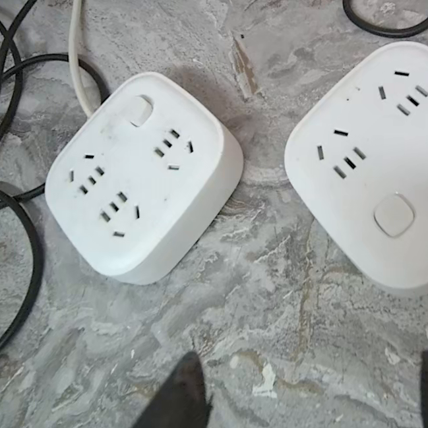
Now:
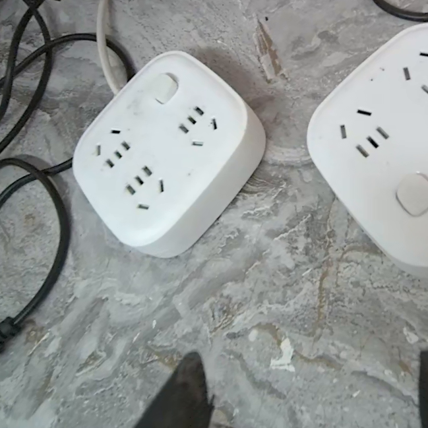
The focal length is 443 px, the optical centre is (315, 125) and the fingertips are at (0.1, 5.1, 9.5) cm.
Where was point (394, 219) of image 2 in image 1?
[373, 241]
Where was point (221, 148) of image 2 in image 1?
[198, 172]
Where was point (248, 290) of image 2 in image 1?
[229, 315]
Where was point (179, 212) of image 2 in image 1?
[156, 238]
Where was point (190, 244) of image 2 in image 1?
[168, 270]
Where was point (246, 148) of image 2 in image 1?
[223, 171]
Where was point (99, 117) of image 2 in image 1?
[72, 142]
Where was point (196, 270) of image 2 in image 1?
[175, 296]
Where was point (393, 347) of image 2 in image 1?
[375, 369]
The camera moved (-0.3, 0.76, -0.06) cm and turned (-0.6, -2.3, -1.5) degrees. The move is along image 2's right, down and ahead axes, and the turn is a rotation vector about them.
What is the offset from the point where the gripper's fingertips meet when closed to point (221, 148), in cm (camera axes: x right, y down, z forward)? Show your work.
In image 1: (198, 172)
Lens distortion: small, but non-square pixels can throw off triangulation
Estimated depth ≈ 23.9 cm
Right of the camera = (x - centre x) × depth / focal length = (221 - 315) × 23.9 / 443 = -5.1 cm
Down from the camera = (y - centre y) × depth / focal length = (148 - 125) × 23.9 / 443 = 1.2 cm
From the fingertips = (right, down, depth) - fingertips = (-5.1, 1.2, 23.9) - (0.1, 5.1, 9.5) = (-5.2, -3.9, 14.4) cm
Between the fingers? no
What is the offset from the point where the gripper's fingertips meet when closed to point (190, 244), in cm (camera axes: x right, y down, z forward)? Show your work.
In image 1: (168, 270)
Lens distortion: small, but non-square pixels can throw off triangulation
Estimated depth ≈ 24.8 cm
Right of the camera ≈ -7.0 cm
Down from the camera ≈ 6.2 cm
From the fingertips = (right, down, depth) - fingertips = (-7.0, 6.2, 24.8) - (0.1, 5.1, 9.5) = (-7.1, 1.1, 15.3) cm
Between the fingers? no
